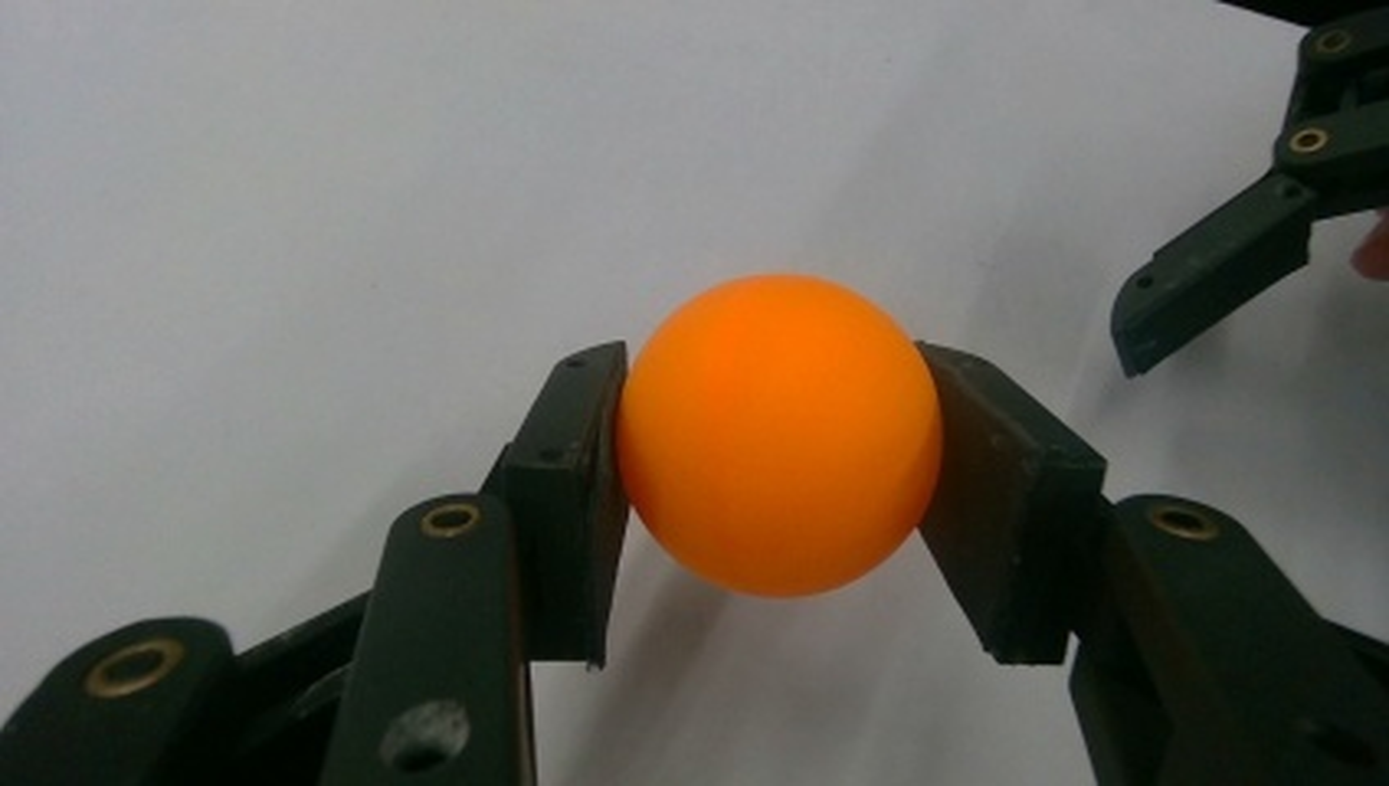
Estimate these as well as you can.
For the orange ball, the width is 3.9cm.
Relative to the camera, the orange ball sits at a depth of 8.0cm.
